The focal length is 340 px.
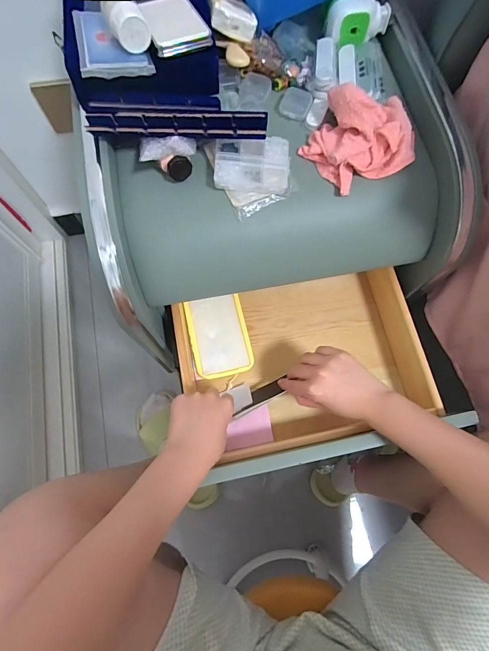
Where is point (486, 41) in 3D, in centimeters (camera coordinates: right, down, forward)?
(28.2, -33.0, 39.4)

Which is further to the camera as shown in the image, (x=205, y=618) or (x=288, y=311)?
(x=288, y=311)

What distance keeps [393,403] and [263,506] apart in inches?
20.10

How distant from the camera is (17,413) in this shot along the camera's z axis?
2.069 feet

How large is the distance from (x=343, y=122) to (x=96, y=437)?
735 mm

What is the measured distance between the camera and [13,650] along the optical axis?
21.5cm

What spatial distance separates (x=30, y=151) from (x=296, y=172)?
0.55 metres

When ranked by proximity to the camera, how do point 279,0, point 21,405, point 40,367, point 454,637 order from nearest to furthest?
point 454,637
point 279,0
point 21,405
point 40,367

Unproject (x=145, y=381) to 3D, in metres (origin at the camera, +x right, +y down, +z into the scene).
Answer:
(-0.231, 0.132, 0.797)

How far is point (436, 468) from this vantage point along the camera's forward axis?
1.103 ft

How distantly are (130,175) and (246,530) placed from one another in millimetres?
713

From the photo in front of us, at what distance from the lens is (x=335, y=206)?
15.97 inches

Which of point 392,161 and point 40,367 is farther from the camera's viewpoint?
point 40,367

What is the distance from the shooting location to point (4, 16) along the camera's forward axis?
0.54 metres

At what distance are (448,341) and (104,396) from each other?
69.6 cm

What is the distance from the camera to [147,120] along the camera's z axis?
352 mm

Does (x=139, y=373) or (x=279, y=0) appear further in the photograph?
(x=139, y=373)

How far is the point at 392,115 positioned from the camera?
37.7 cm

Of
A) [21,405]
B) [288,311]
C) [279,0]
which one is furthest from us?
[21,405]

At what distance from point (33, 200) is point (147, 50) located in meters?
0.52

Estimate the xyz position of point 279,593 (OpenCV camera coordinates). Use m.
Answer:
(0.052, 0.404, 0.499)

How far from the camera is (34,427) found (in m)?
0.68

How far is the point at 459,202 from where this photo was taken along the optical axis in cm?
38.9
